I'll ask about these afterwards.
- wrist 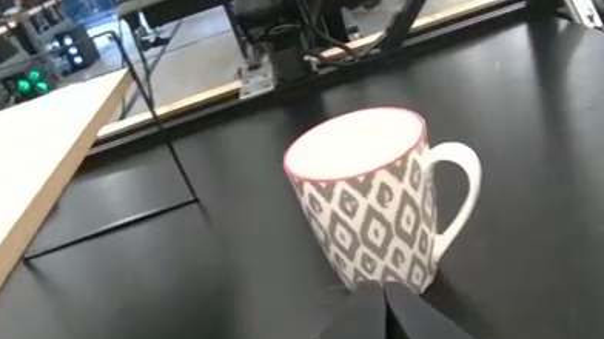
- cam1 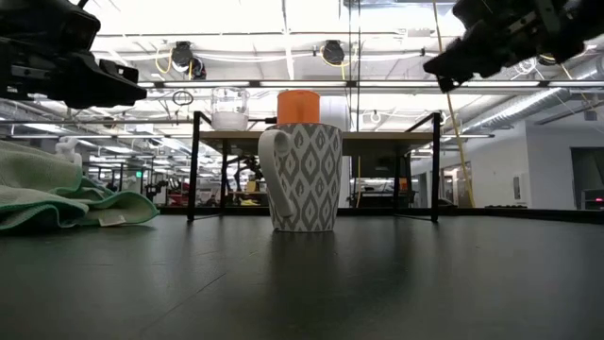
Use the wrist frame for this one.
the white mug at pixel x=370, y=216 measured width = 10.1 cm
